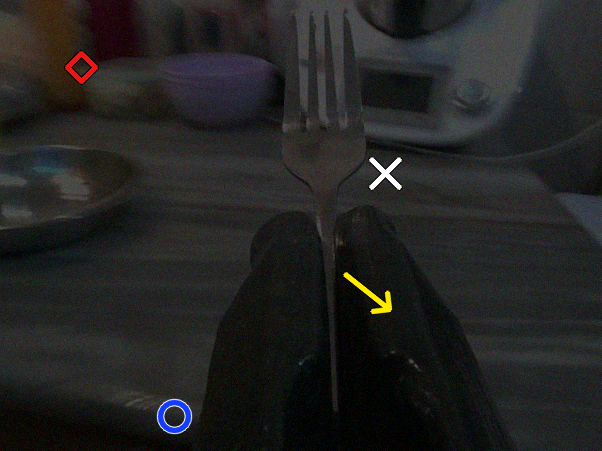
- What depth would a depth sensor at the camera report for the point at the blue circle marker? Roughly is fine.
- Somewhere near 19 cm.
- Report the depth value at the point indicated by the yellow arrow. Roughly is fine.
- Roughly 6 cm.
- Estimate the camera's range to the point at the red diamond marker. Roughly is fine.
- The depth is 59 cm.
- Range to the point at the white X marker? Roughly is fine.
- 47 cm.
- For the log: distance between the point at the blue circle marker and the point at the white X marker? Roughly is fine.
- It comes to 35 cm.
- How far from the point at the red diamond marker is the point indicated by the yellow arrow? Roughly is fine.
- 66 cm
